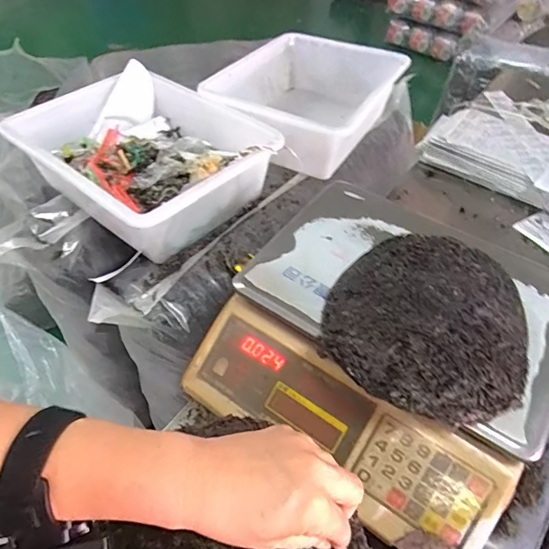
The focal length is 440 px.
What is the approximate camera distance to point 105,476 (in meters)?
0.237

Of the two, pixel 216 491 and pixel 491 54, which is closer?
pixel 216 491

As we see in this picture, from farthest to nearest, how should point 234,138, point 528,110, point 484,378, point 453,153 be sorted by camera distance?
point 528,110, point 453,153, point 234,138, point 484,378

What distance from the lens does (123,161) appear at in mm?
697

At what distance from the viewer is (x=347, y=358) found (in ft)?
1.242

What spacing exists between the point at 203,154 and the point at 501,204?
2.325 ft

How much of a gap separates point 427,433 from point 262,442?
0.675ft

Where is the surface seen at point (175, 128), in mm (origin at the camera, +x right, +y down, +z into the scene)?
(-176, -261, 781)

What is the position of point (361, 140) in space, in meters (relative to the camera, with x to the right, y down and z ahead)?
(0.168, -0.260, 0.845)

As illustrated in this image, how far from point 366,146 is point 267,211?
0.974ft

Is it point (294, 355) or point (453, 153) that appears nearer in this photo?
point (294, 355)

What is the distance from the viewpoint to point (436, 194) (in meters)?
1.035

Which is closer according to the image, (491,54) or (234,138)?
(234,138)

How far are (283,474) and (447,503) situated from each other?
0.730 feet

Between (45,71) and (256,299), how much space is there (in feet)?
4.346

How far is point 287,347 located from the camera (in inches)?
18.18

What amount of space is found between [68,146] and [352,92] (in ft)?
1.964

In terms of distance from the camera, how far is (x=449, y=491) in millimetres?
390

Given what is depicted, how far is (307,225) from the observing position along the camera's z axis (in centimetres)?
53.3

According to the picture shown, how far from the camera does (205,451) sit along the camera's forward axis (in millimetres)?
256

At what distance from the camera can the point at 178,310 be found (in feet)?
1.931

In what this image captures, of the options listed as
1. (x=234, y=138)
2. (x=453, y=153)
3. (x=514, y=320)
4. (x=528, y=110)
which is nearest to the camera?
(x=514, y=320)

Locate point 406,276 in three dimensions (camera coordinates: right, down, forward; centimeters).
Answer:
(13.4, 0.2, 44.2)
